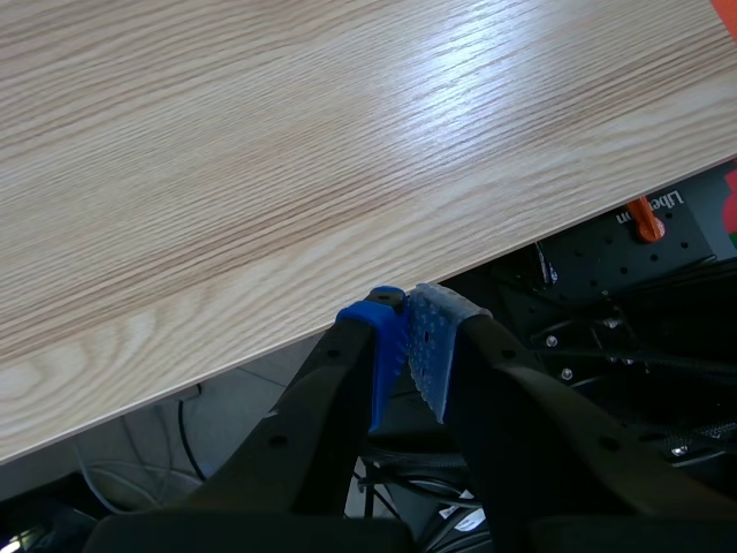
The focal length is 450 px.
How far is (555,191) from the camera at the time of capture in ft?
0.618

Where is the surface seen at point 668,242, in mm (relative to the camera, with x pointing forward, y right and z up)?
(393, 260, 38)

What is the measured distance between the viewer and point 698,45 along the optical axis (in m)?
0.196

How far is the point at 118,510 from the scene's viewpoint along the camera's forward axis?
73.9 centimetres

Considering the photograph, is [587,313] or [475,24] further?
[587,313]

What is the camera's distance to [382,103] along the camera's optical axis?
0.196 metres

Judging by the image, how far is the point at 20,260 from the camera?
7.50 inches

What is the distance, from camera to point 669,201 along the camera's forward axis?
1.304 ft

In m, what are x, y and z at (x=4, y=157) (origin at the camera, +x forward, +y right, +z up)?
(0.198, -0.162, 0.057)

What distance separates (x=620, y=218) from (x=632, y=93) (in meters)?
0.230

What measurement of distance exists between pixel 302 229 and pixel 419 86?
8.1cm

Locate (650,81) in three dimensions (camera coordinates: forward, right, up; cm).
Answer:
(19.4, 12.1, 8.9)

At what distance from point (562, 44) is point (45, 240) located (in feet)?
0.789

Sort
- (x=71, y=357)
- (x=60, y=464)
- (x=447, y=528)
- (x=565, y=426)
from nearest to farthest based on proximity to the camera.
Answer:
(x=565, y=426)
(x=71, y=357)
(x=447, y=528)
(x=60, y=464)

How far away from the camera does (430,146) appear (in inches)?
7.59

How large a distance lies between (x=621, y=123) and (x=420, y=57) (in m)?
0.091

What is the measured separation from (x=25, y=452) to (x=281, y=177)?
152mm

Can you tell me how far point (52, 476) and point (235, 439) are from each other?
319 millimetres

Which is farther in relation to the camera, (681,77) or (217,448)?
(217,448)

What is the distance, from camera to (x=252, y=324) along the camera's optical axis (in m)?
0.184

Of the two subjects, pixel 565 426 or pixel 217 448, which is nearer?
pixel 565 426

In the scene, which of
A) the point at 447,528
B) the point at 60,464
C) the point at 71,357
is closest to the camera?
the point at 71,357

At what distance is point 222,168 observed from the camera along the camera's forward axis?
0.194 m
